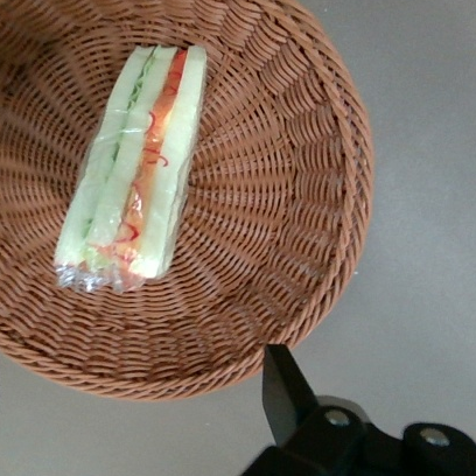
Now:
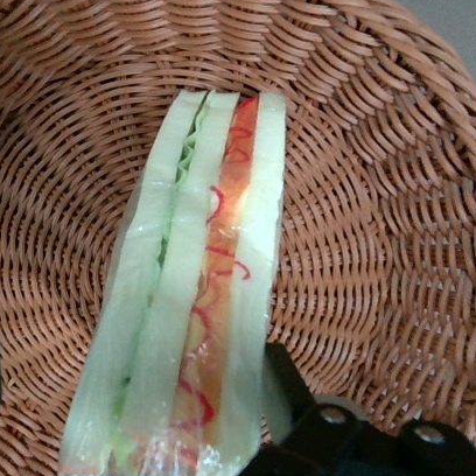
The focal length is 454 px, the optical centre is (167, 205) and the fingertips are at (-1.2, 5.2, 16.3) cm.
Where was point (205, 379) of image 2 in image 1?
[135, 218]
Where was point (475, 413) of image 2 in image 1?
[335, 262]
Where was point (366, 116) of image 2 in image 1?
[268, 60]
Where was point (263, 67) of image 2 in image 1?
[197, 26]
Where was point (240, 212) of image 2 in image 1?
[166, 126]
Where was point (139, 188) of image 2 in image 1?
[104, 113]
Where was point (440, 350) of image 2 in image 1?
[320, 225]
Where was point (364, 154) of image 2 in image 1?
[272, 88]
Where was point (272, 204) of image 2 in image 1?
[187, 121]
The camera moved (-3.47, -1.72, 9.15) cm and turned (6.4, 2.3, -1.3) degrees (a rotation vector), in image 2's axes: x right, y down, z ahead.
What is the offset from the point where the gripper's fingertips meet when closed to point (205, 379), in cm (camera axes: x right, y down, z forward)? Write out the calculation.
Same point in image 1: (135, 218)
Lens distortion: small
Corrected for the turn = (135, 218) rotated by (-6.4, -2.3, 1.3) degrees = (115, 268)
Disparity in y = 268 - 379 = -111 px
Pixels from centre = 268 - 205 = 63 px
Depth = (focal length · move down - pixels from centre · move ahead) / disparity = (454 · (-1.72) - 63 · 9.15) / (-111) = (-780.88 - 576.45) / (-111) = -1357.33 / (-111) = 12.2 cm
Right of the camera = (x - centre x) · depth / focal length = (205 - 167) · 12.2 / 454 = 1.0 cm
Down from the camera = (y - centre y) · depth / focal length = (379 - 205) · 12.2 / 454 = 4.7 cm
Offset = (right, down, depth) - fingertips = (1.0, 4.7, 12.2) - (-1.2, 5.2, 16.3) = (2.2, -0.5, -4.1) cm
Between the fingers? maybe
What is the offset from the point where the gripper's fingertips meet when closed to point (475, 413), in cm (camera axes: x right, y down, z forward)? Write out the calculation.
Same point in image 1: (335, 262)
Lens distortion: small
Corrected for the turn = (335, 262) rotated by (-6.4, -2.3, 1.3) degrees = (316, 317)
Disparity in x = 316 - 475 = -159 px
Pixels from centre = 316 - 167 = 149 px
Depth = (focal length · move right - pixels from centre · move ahead) / disparity = (454 · (-3.47) - 149 · 9.15) / (-159) = (-1575.38 - 1363.35) / (-159) = -2938.73 / (-159) = 18.5 cm
Right of the camera ≈ 12.7 cm
Down from the camera ≈ 8.6 cm
Offset = (right, down, depth) - fingertips = (12.7, 8.6, 18.5) - (-1.2, 5.2, 16.3) = (13.9, 3.4, 2.2) cm
Between the fingers? no
